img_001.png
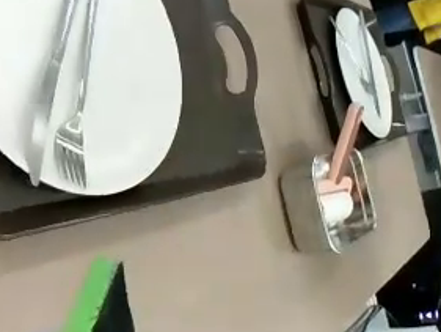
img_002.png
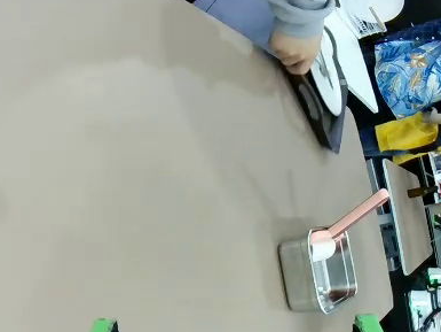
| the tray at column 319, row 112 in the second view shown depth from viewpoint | 86.0 centimetres. |
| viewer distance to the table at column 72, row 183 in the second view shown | 33.9 centimetres. |
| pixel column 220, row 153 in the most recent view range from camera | 54.2 centimetres. |
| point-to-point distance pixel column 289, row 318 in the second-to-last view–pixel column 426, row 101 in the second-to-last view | 160.9 centimetres. |
